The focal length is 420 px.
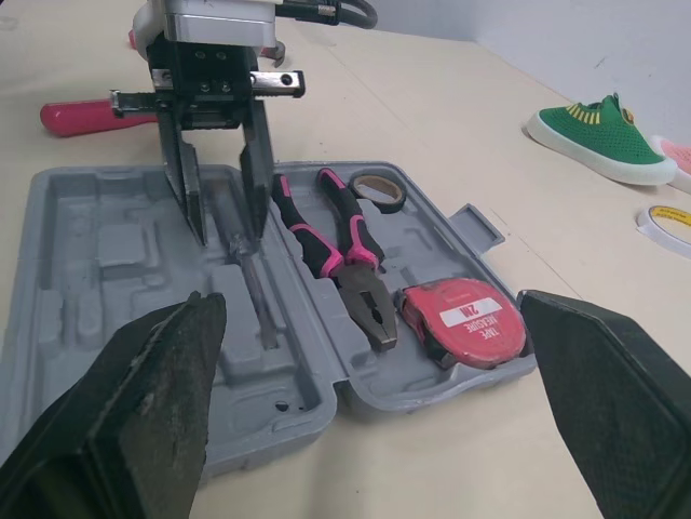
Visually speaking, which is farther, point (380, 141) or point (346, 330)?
point (380, 141)

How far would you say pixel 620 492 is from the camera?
6.6 cm

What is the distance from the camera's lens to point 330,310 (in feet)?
0.716

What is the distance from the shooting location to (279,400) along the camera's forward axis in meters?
0.180

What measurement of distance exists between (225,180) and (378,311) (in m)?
0.137

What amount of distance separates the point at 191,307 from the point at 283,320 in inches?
5.03

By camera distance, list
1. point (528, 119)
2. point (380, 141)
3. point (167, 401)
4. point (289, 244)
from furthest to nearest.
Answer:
point (528, 119), point (380, 141), point (289, 244), point (167, 401)

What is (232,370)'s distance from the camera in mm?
183

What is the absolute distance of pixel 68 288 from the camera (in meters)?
0.201

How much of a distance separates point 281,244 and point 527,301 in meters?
0.164

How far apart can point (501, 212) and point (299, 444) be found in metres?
0.274

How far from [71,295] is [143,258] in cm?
3.5

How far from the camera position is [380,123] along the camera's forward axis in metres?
0.450

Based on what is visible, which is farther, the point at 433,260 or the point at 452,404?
the point at 433,260

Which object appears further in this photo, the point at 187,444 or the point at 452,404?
the point at 452,404

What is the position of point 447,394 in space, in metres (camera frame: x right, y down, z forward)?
(0.044, 0.060, 0.190)

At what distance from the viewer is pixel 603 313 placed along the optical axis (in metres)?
0.075

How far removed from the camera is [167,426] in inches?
2.52

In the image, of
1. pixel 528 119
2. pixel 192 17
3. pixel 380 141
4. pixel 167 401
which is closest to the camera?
pixel 167 401

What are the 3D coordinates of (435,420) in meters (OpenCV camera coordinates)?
(0.041, 0.075, 0.200)

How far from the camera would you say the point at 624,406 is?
64 mm

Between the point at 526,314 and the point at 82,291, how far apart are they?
0.196 meters

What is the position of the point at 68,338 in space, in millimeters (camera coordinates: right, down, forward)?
(-119, 34, 180)
